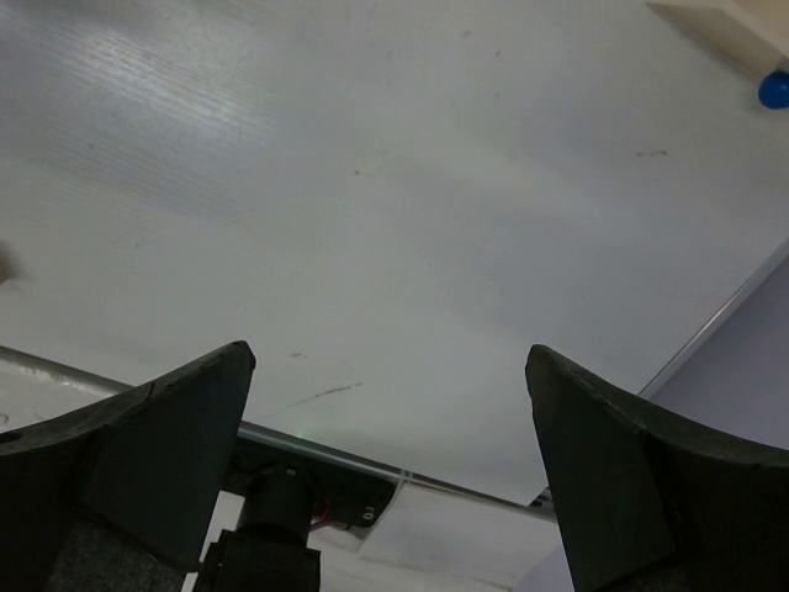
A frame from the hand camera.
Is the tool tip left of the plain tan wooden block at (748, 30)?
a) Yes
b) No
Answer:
a)
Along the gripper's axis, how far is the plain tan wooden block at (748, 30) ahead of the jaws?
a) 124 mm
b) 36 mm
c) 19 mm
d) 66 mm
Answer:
a)
